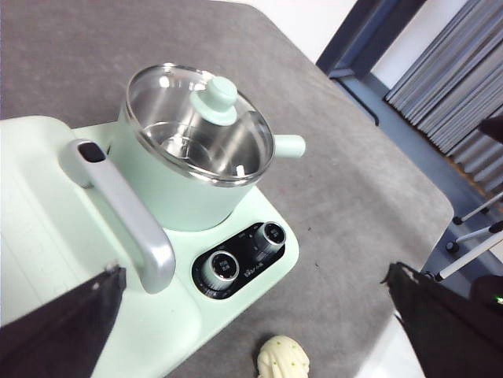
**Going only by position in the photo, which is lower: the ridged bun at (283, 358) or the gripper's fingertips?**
the ridged bun at (283, 358)

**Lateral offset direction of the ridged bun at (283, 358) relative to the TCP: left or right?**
right

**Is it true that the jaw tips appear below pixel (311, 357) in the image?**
no

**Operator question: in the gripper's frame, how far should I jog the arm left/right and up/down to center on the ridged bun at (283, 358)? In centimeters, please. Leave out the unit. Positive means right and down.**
(2.6, 22.2)

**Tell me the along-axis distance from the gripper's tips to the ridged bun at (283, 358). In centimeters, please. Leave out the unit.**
18.1

